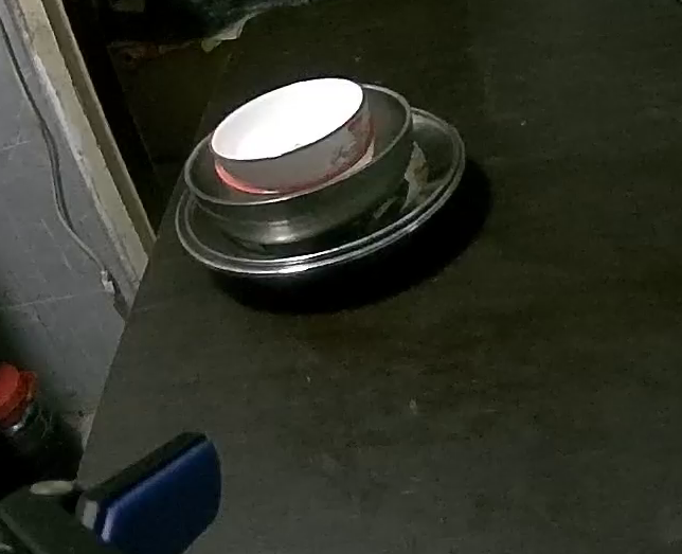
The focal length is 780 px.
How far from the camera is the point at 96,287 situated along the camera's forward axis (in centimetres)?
134.5

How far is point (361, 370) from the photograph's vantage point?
35.8 cm

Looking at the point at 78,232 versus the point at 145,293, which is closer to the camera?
the point at 145,293

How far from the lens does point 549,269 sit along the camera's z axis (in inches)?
14.94

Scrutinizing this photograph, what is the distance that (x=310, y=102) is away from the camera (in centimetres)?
42.2

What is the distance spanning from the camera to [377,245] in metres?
0.381

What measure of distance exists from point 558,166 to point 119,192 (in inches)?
36.77

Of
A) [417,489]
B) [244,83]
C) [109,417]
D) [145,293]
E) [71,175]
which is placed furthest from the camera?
[71,175]

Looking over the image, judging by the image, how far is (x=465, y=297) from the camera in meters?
0.380

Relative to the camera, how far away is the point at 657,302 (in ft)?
1.121

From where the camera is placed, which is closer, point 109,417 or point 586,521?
point 586,521

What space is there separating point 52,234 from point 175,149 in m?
0.921

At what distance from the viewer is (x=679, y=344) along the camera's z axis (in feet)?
1.046

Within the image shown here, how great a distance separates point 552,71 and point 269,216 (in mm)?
269

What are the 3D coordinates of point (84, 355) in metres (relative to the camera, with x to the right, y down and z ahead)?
(-0.494, 0.150, 1.443)

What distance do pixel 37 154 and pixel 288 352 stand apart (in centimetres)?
94.9

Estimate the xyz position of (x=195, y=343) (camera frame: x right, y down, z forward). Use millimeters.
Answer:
(-76, 35, 403)

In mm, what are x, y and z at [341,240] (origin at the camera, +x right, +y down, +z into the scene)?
(0, -18, 393)

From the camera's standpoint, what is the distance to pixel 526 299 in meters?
0.367

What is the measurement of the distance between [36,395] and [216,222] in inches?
42.63

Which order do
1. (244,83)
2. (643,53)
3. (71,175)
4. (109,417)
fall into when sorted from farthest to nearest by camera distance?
(71,175), (244,83), (643,53), (109,417)

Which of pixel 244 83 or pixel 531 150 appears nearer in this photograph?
pixel 531 150

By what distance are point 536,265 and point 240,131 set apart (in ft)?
0.564
